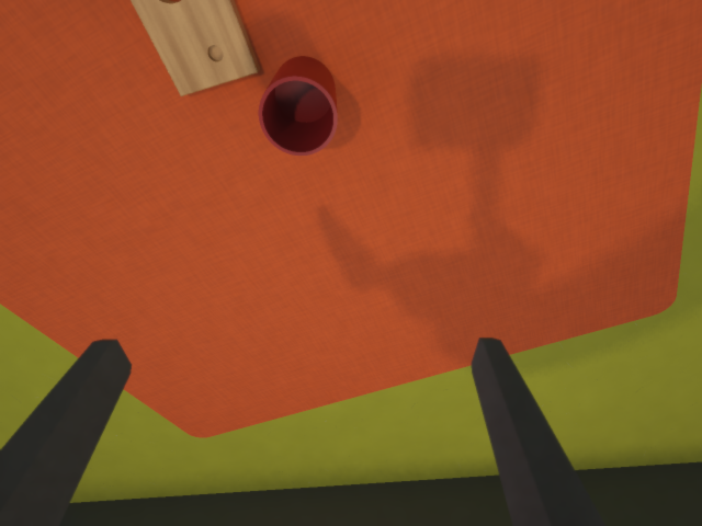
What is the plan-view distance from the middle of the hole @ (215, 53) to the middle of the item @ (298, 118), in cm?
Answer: 4.7
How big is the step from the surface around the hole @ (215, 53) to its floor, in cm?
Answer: 0.3
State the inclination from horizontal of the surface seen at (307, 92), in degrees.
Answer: 0
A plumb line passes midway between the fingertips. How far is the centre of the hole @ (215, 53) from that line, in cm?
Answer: 6.4
